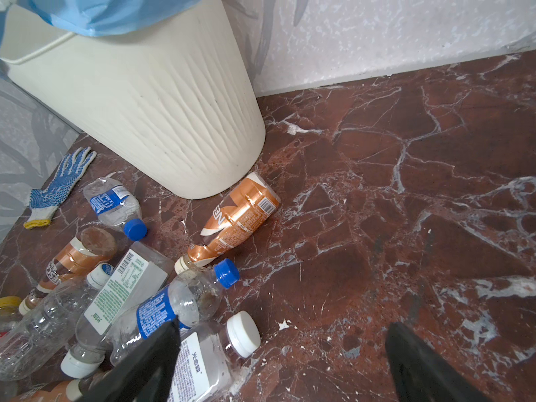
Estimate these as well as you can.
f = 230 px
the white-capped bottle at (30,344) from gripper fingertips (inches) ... 15.6
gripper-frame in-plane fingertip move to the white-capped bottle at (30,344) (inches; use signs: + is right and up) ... [-12.6, -7.7]
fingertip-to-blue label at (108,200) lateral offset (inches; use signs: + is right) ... -11.8
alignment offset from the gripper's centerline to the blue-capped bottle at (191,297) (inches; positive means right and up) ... [-3.8, -4.5]
